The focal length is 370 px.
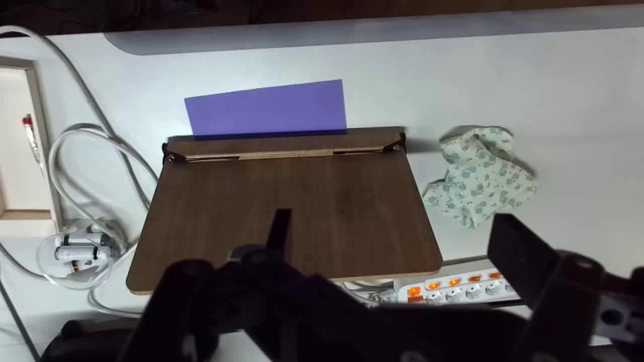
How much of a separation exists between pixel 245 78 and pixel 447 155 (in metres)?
0.364

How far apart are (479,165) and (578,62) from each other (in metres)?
0.239

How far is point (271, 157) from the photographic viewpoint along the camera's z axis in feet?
1.999

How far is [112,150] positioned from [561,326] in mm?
689

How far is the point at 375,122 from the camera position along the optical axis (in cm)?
64.1

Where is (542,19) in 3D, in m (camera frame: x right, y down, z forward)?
(0.352, -0.263, 0.595)

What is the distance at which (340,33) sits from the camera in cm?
57.8

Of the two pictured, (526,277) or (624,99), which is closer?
(526,277)

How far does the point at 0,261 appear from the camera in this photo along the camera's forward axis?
0.697 meters

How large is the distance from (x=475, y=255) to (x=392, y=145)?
0.336 m

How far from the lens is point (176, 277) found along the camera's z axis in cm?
10.3

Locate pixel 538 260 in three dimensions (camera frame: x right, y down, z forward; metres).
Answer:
(0.074, 0.027, 0.127)

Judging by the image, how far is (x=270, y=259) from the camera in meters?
0.116

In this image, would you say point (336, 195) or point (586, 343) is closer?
point (586, 343)

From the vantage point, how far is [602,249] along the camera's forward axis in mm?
803

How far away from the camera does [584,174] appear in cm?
72.0

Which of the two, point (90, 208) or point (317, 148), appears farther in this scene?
point (90, 208)

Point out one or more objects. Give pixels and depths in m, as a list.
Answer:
- wooden tray (42, 150): 0.605 m
